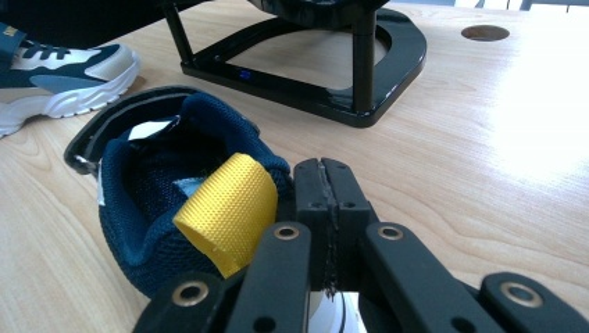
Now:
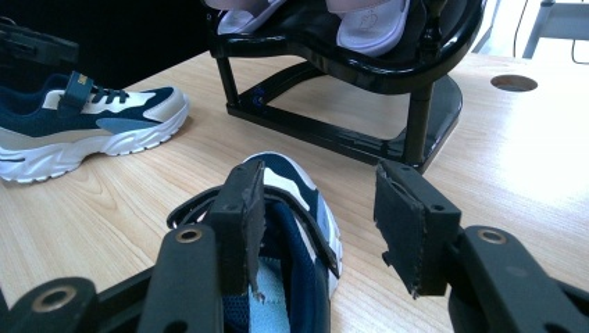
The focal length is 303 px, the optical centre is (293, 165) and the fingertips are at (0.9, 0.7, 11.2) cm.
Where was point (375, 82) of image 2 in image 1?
[317, 16]
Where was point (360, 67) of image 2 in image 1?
[301, 0]
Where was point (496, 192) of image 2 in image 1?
[450, 139]
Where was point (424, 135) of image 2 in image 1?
[372, 77]
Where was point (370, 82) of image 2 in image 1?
[312, 17]
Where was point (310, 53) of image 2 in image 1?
out of view
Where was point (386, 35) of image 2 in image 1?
out of view
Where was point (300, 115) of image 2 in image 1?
[257, 71]
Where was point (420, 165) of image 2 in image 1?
[371, 113]
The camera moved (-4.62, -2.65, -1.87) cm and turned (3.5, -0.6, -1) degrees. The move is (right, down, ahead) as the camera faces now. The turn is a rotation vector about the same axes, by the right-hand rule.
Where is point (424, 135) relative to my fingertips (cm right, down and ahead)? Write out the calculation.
Same point in image 1: (372, 77)
Lens distortion: small
Without the rotation = (372, 77) rotated by (-3.5, 0.6, 1) degrees = (375, 98)
Parallax in x = 375 - 424 = -49 px
Pixels from centre = 375 - 293 = 82 px
Depth = (focal length × move right - pixels from centre × move ahead) / parallax = (303 × (-4.62) - 82 × (-1.87)) / (-49) = (-1399.86 - (-153.34)) / (-49) = -1246.52 / (-49) = 25.4 cm
Right of the camera = (x - centre x) × depth / focal length = (424 - 293) × 25.4 / 303 = 11.0 cm
Down from the camera = (y - centre y) × depth / focal length = (135 - 165) × 25.4 / 303 = -2.5 cm
Offset = (right, down, depth) - fingertips = (11.0, -2.5, 25.4) - (0.9, 0.7, 11.2) = (10.1, -3.2, 14.2) cm
Between the fingers? no
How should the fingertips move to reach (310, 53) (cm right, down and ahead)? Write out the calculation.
Same point in image 1: out of view, so can't triangulate
Estimated depth ≈ 27.0 cm
Right of the camera = (x - centre x) × depth / focal length = (310 - 293) × 27.0 / 303 = 1.5 cm
Down from the camera = (y - centre y) × depth / focal length = (53 - 165) × 27.0 / 303 = -10.0 cm
Offset = (right, down, depth) - fingertips = (1.5, -10.0, 27.0) - (0.9, 0.7, 11.2) = (0.6, -10.7, 15.8) cm
Between the fingers? no
